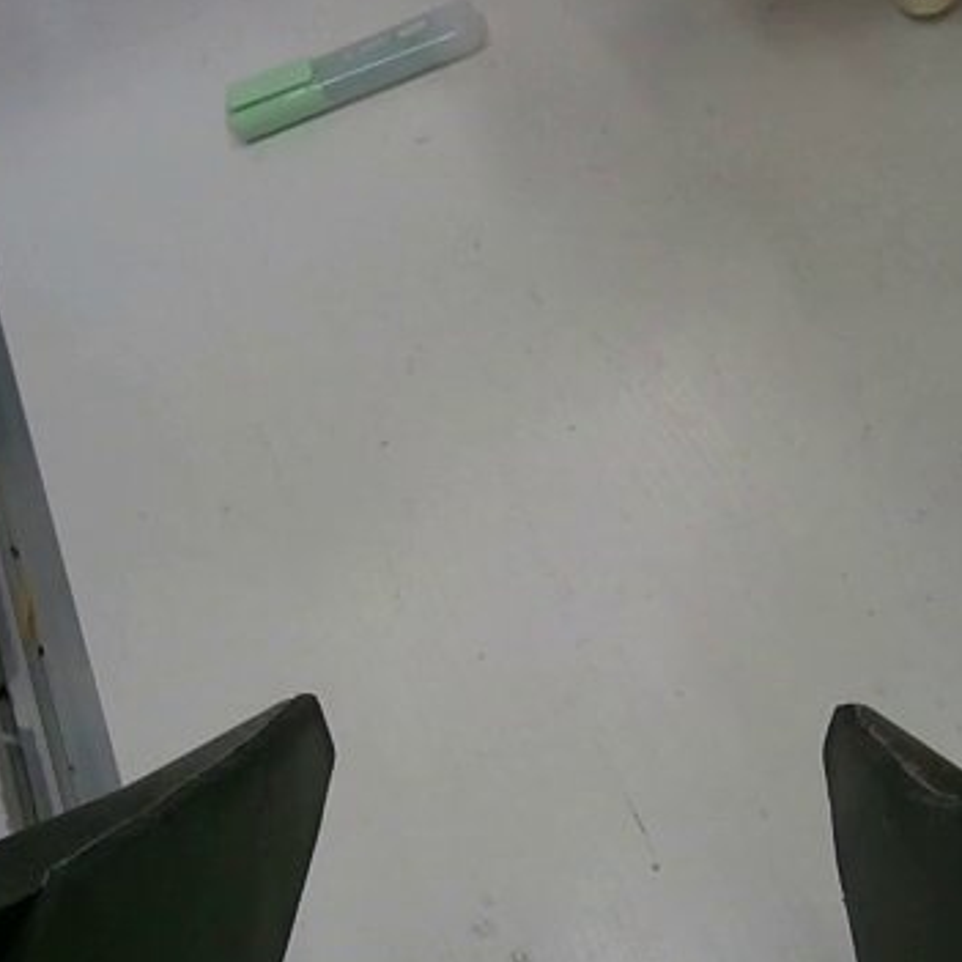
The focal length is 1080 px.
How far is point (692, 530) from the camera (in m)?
0.348
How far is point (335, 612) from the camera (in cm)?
37.2
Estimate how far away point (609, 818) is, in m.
0.321
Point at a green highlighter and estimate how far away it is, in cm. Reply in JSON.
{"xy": [300, 89], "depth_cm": 45.8}
